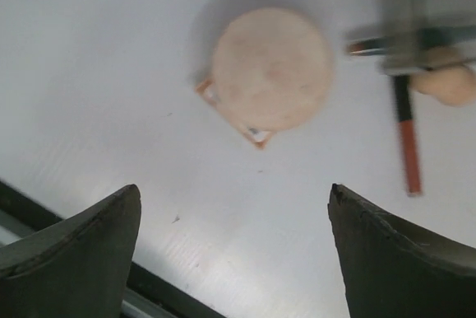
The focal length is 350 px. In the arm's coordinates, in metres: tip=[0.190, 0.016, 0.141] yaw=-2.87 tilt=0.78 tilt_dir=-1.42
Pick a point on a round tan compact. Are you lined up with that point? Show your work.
Round tan compact: at (268, 83)
Where the gripper would land if lowered vertically: (215, 154)
Offset right in the picture: about 0.038 m
Offset up in the picture: about 0.054 m
Picture right, in the arm's axes = (cos(yaw), sin(yaw)) = (cos(-2.87), sin(-2.87)) = (-0.963, -0.268)
Picture up, in the arm's axes = (-sin(yaw), cos(yaw)) = (0.268, -0.963)
Move = offset right * picture right + offset up * picture up = 0.038 * (-0.963, -0.268) + 0.054 * (0.268, -0.963) = (-0.022, -0.062) m
Target = tip + move = (0.190, 0.016) + (-0.022, -0.062) = (0.168, -0.046) m
Length of the move = sqrt((-0.022)^2 + (-0.062)^2) = 0.066 m
Lined up (within 0.02 m)? 0.066 >= 0.02, so no
